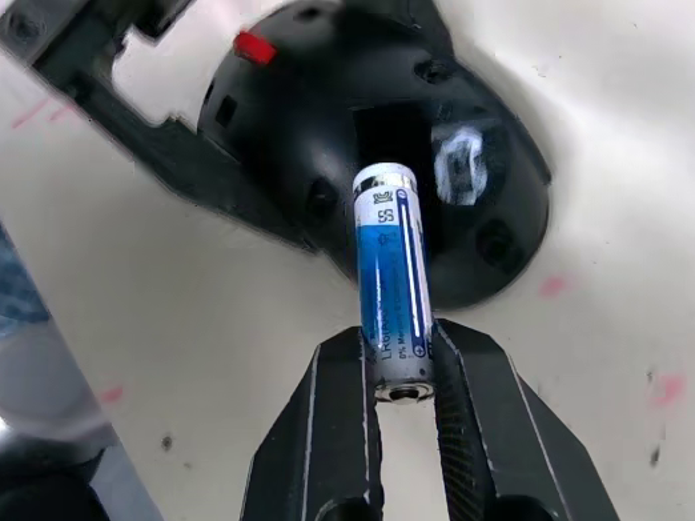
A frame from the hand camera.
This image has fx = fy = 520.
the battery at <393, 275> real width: 0.013 m
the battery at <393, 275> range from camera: 0.100 m
